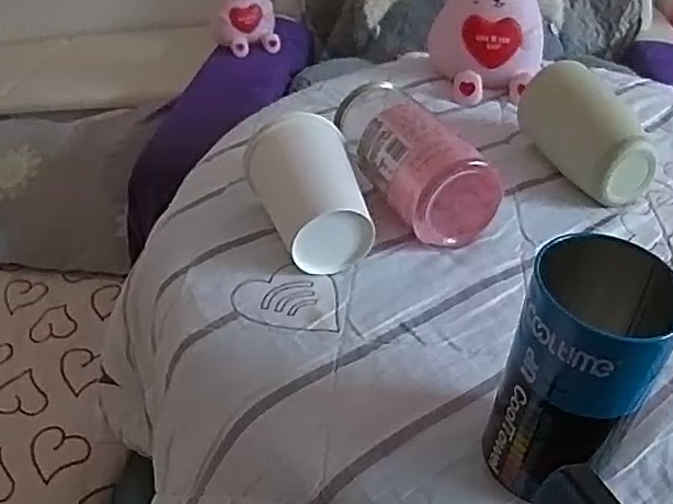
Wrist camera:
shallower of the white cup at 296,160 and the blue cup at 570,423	blue cup
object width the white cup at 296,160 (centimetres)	5.9
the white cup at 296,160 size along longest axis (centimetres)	10.9
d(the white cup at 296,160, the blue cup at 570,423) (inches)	9.6
